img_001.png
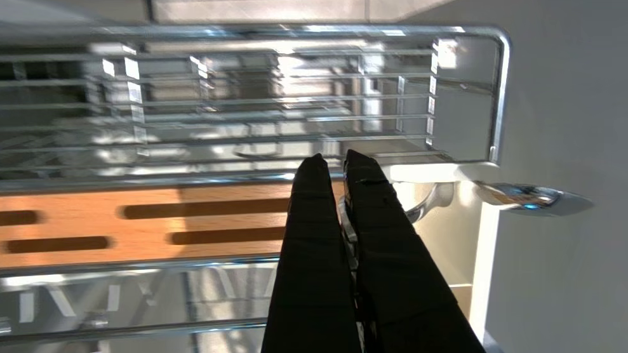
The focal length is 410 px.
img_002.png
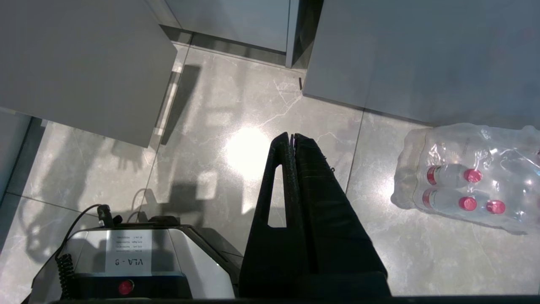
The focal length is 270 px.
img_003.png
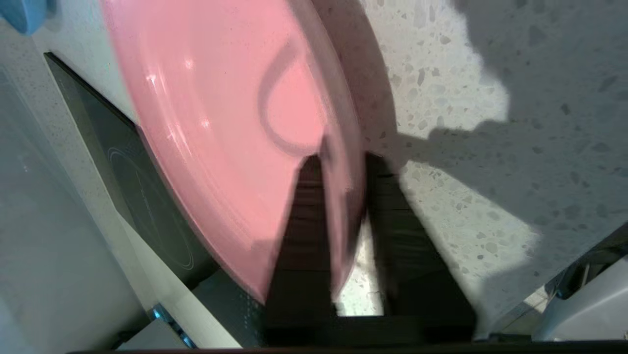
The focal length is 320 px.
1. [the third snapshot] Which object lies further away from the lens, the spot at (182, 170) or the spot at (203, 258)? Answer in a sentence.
Given the spot at (182, 170) and the spot at (203, 258), the farther one from the lens is the spot at (203, 258).
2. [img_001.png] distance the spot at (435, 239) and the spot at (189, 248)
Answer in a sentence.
distance from the spot at (435, 239) to the spot at (189, 248) is roughly 5.7 inches
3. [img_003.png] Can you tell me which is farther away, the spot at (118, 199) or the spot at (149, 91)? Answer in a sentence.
From the camera's viewpoint, the farther of the spot at (118, 199) and the spot at (149, 91) is the spot at (118, 199).
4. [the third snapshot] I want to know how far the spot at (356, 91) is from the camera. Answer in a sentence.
By my estimate, the spot at (356, 91) is 5.1 inches from the camera.
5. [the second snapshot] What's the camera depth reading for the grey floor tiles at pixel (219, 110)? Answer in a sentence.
By my estimate, the grey floor tiles at pixel (219, 110) are 33.2 inches from the camera.
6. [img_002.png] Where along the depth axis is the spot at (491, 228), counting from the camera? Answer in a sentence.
Measured from the camera, the spot at (491, 228) is 30.5 inches away.
